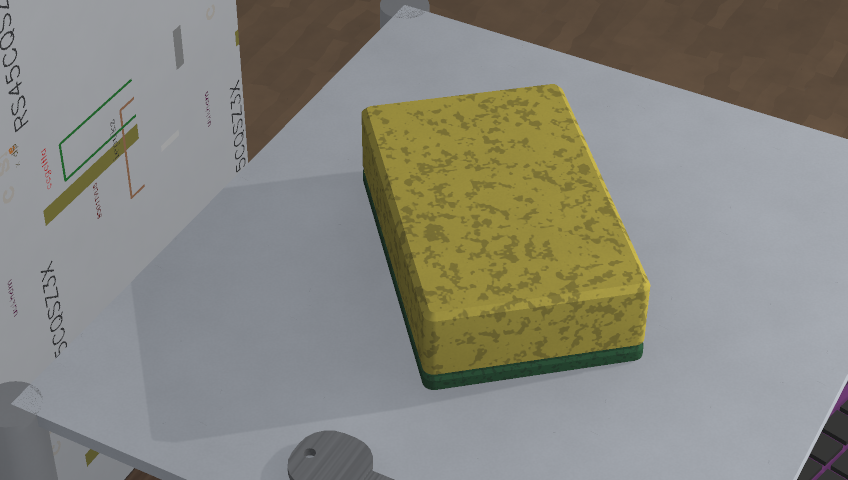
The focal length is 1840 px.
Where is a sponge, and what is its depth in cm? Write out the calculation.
Position in the image: (501, 237)
Edge pixels: (384, 250), (619, 216)
Size in the image = √((619 - 384)² + (250 - 216)²) = 237 px
Real size ≈ 8.0 cm
Depth = focal length × real size / size in the image = 1840 × 8.0 / 237 = 62.1 cm
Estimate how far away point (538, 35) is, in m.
2.491
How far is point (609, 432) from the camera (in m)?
0.575
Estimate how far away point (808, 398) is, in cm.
58.6
